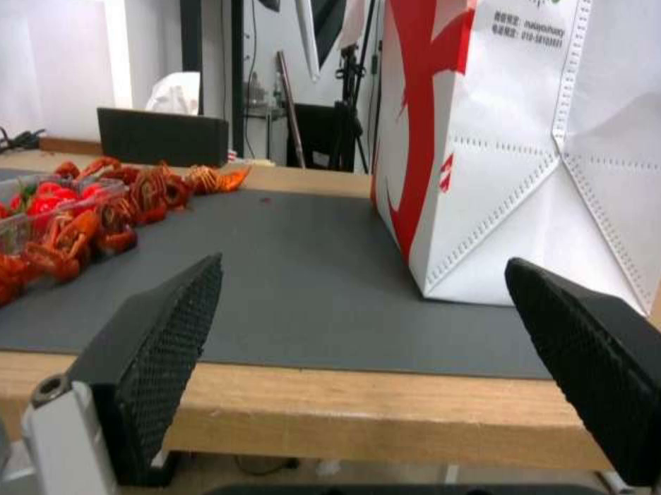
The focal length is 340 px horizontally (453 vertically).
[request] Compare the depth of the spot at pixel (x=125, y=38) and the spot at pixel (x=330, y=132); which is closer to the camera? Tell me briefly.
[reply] The spot at pixel (x=125, y=38) is closer to the camera.
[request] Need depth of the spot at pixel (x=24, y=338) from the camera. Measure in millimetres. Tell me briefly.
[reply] Estimated at 210 millimetres.
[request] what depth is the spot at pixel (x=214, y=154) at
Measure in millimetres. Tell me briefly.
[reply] The camera is 722 millimetres from the spot at pixel (x=214, y=154).
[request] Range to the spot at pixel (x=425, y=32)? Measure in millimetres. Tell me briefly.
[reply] Around 281 millimetres.
